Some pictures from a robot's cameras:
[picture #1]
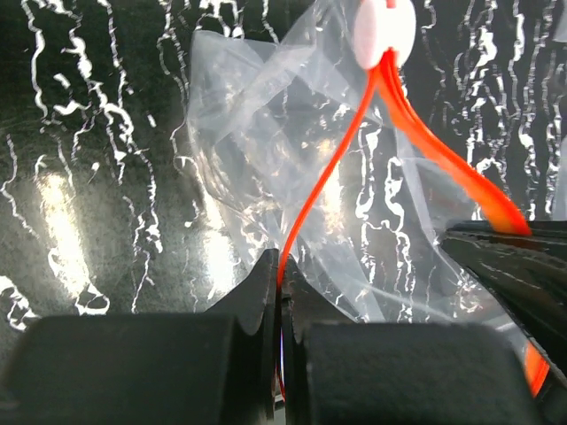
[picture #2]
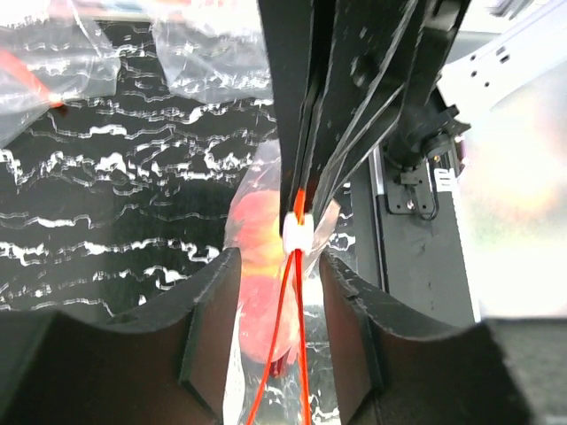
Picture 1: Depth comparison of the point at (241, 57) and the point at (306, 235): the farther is the point at (306, 235).
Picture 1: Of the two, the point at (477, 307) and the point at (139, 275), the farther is the point at (477, 307).
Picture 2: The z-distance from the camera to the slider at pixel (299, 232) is 13.4 cm.
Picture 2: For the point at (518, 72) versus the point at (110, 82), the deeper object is the point at (110, 82).
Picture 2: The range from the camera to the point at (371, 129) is 15.7 cm.
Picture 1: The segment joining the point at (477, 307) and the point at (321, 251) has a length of 26.9 cm.
